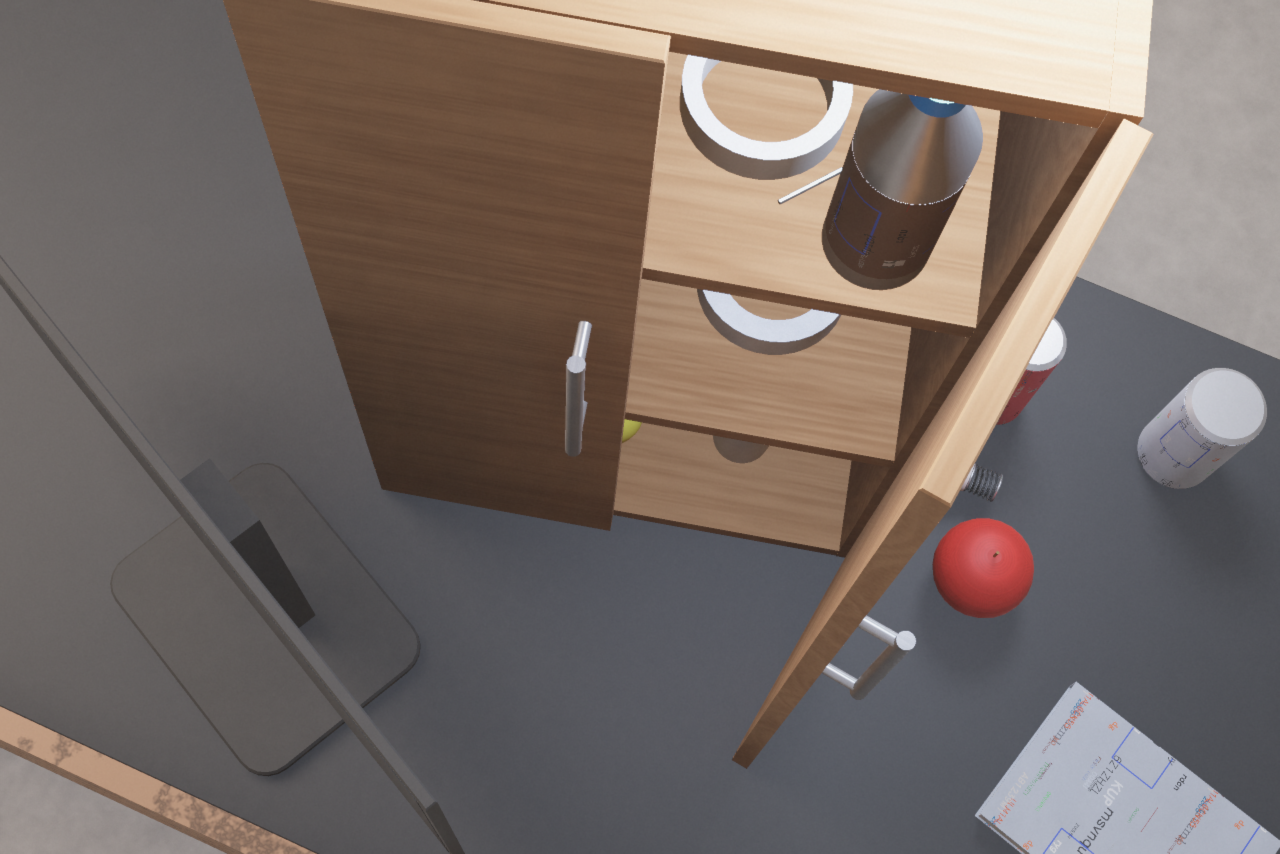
Prompt: depth of the book seen at x=1111, y=793 relative to the bottle seen at x=899, y=187, how much more
Response: 0.49 meters

Prompt: depth of point x=1169, y=183 relative to the monitor seen at x=227, y=627, how much more
Response: 1.06 meters

Prompt: depth of point x=1251, y=144 relative to point x=26, y=439, how much more
Response: 1.03 meters

Prompt: Which is nearer to the camera, would you say: point x=891, y=155 or point x=199, y=586?
Response: Point x=891, y=155

Prompt: Please tell me the depth of point x=1009, y=404 as seen from the camera.
Response: 1.37 meters

Prompt: Depth estimate for point x=235, y=595, please.
Response: 1.33 meters

Prompt: How far is point x=199, y=586 from the book seen at x=1111, y=793?
Response: 0.75 meters

